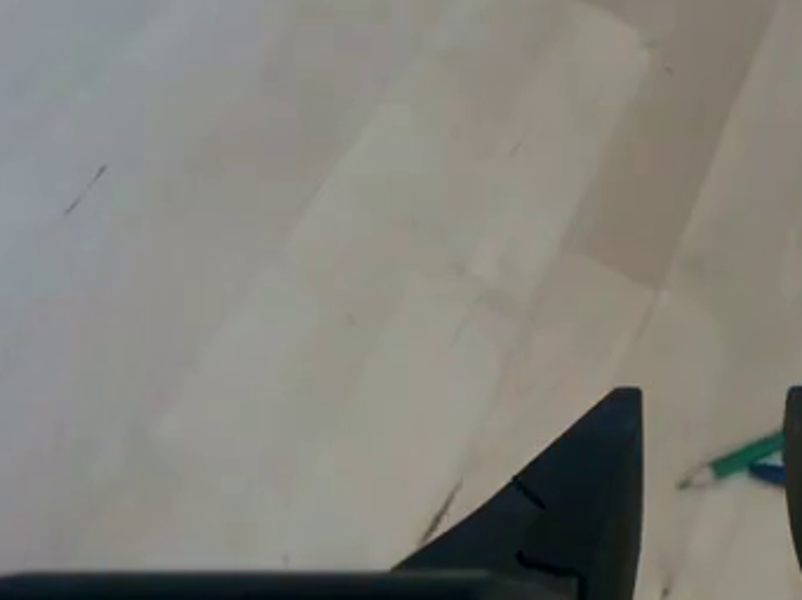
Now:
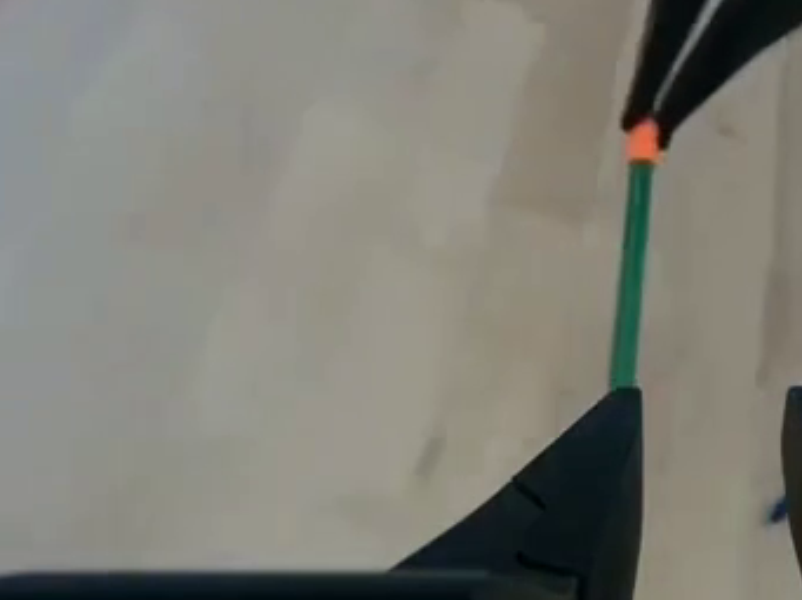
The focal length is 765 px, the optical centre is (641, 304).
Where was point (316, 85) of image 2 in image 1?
[395, 77]
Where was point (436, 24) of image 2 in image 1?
[538, 32]
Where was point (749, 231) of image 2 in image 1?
out of view
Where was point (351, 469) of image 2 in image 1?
[344, 530]
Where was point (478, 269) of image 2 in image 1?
[530, 320]
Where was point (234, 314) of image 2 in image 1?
[251, 323]
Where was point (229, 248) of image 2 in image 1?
[261, 245]
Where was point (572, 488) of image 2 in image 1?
on the gripper
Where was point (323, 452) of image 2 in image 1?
[316, 505]
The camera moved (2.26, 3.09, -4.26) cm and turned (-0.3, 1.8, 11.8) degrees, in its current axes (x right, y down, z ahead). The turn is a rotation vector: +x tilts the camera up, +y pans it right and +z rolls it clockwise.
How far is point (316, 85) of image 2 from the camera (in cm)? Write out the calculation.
Match in image 1: (395, 77)
Lens distortion: small
Corrected for the turn = (395, 77) rotated by (0.3, -1.8, -11.8) degrees = (326, 128)
Disparity in y = 128 - 85 = 43 px
Pixels from centre = 128 - 304 = -176 px
Depth = (focal length * move down - pixels from centre * move ahead) / disparity = (765 * 3.09 - (-176) * (-4.26)) / 43 = (2363.85 - 749.76) / 43 = 1614.09 / 43 = 37.5 cm
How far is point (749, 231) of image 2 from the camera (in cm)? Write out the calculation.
Match in image 1: out of view, so can't triangulate
Depth ~ 40.2 cm
